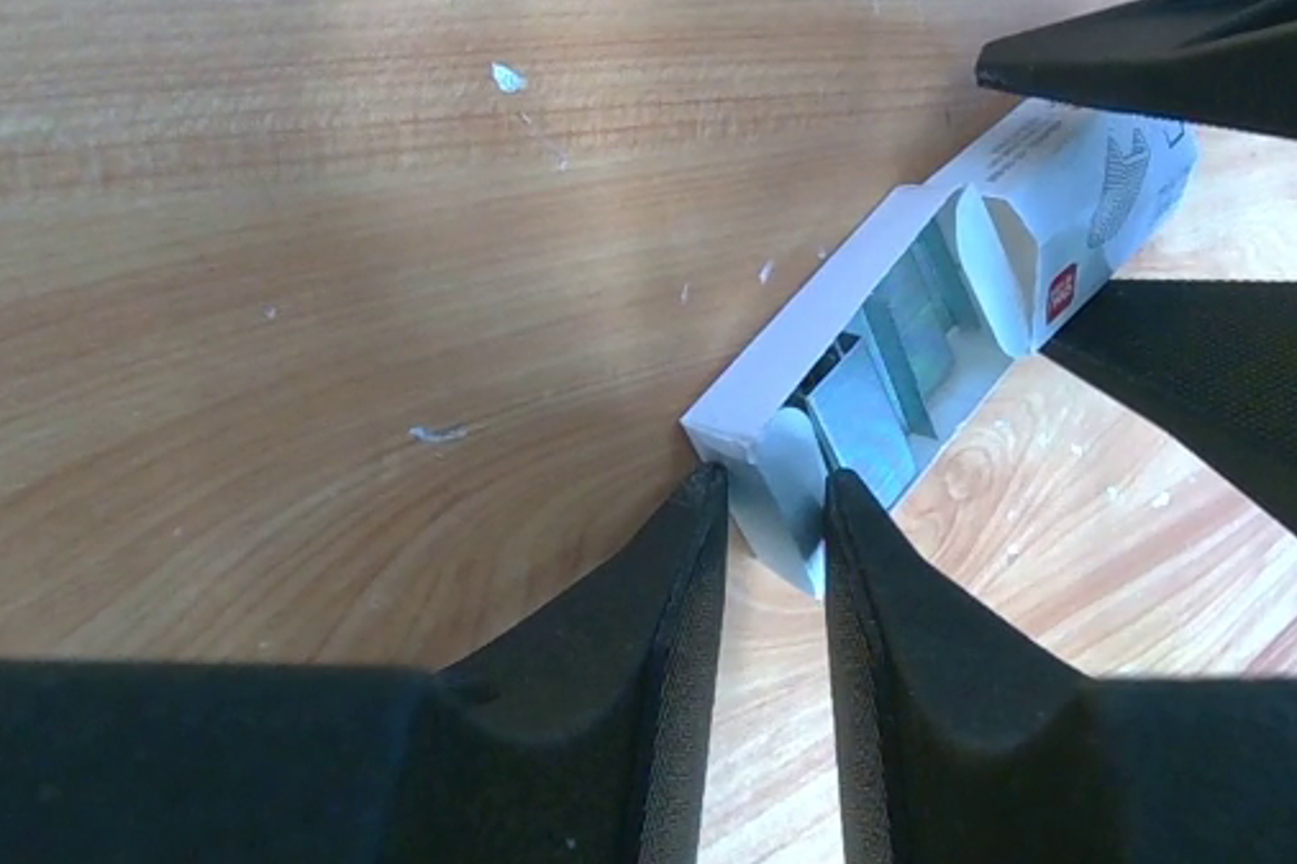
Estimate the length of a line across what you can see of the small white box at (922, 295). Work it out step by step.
Actual span ~ 3.2 cm
Opposite edges: (855, 233), (1003, 370)
Span in the image = sqrt((1003 - 855)**2 + (370 - 233)**2) = 202 px
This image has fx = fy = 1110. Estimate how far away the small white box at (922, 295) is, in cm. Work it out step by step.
Distance = focal length * actual span / span in the image = 1110 * 3.2 / 202 = 17.6 cm
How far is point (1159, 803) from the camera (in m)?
0.032
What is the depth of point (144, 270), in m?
0.099
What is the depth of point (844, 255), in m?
0.163
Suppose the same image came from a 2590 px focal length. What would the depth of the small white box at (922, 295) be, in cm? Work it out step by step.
Distance = focal length * actual span / span in the image = 2590 * 3.2 / 202 = 41.0 cm
